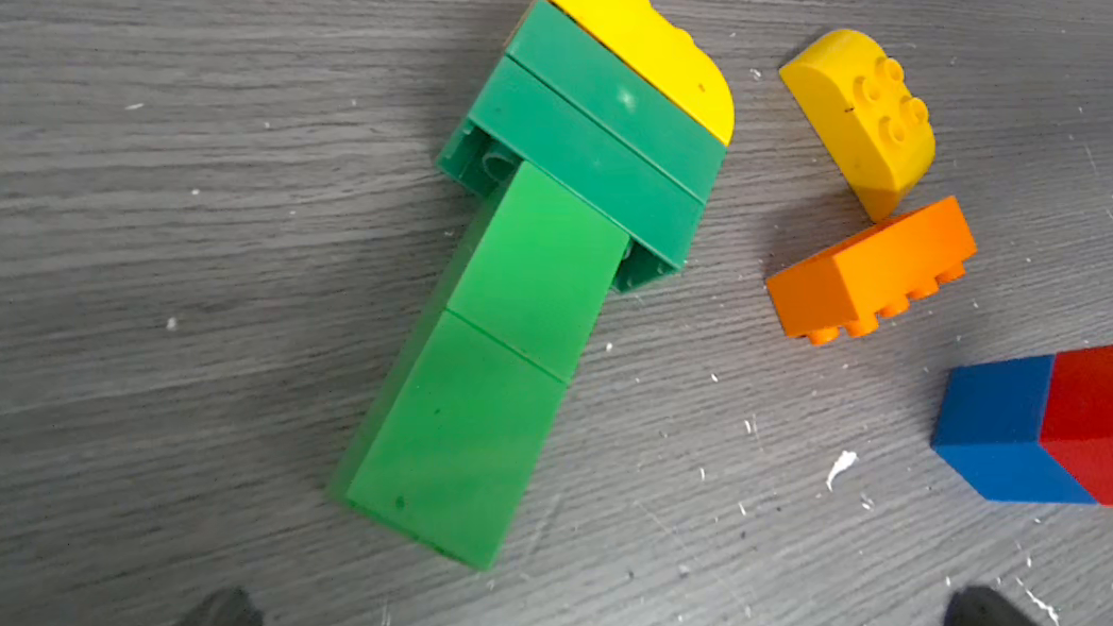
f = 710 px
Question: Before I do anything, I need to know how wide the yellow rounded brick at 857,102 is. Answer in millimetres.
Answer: 34 millimetres

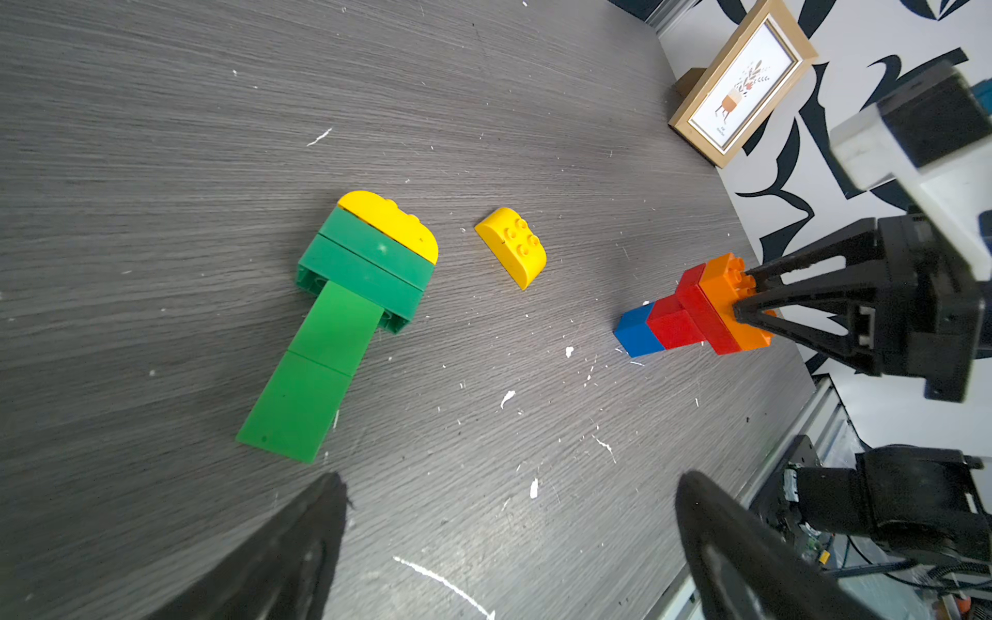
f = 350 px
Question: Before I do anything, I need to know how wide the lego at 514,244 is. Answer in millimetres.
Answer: 36 millimetres

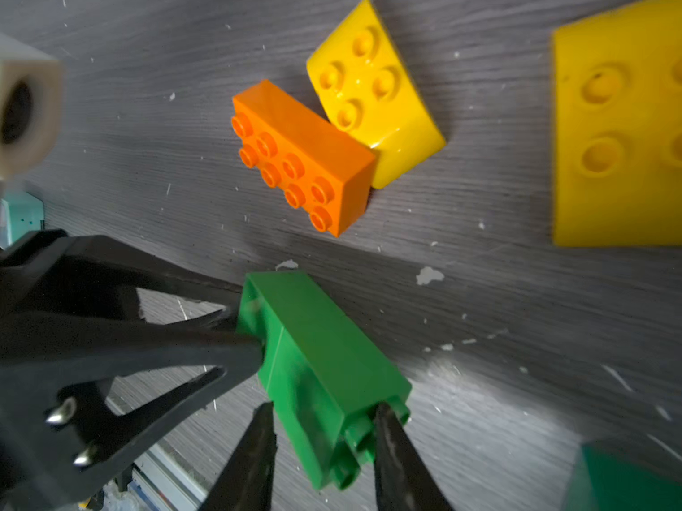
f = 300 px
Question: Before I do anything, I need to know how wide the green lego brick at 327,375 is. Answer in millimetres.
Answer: 45 millimetres

